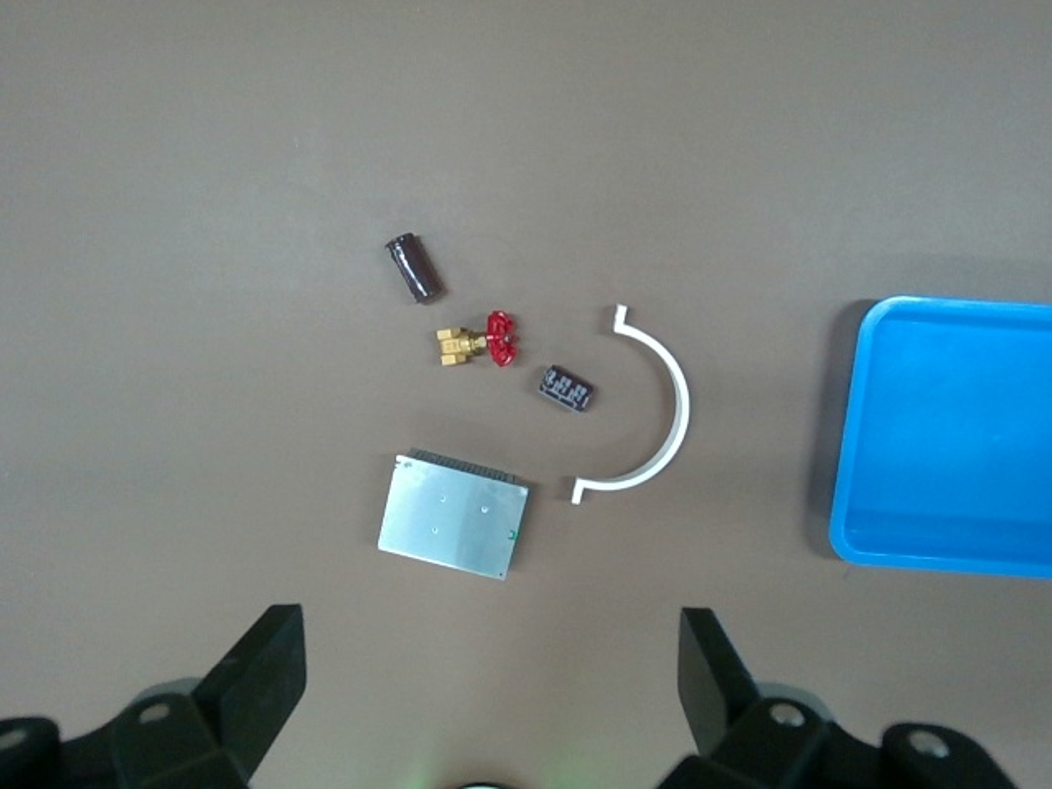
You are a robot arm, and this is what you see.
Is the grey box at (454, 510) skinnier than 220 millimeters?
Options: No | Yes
Yes
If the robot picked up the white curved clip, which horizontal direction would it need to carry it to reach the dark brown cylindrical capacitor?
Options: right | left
left
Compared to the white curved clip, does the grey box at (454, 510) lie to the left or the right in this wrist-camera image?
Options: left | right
left
